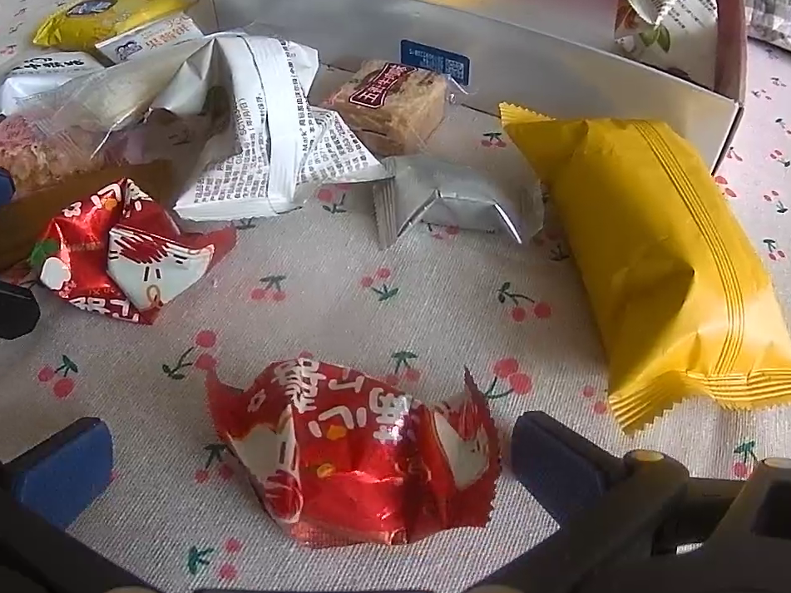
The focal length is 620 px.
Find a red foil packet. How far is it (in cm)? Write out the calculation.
Location: (342, 457)
Opposite edges: (351, 370), (357, 541)
Size in pixels = sqrt((357 - 351)**2 + (541 - 370)**2) = 171 px
Real size ~ 3.5 cm
Distance from the camera = focal length * real size / size in pixels = 620 * 3.5 / 171 = 12.7 cm
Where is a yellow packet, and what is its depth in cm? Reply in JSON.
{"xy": [674, 277], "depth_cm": 14.2}
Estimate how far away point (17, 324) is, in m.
0.176
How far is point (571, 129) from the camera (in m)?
0.179
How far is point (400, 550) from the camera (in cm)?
13.4
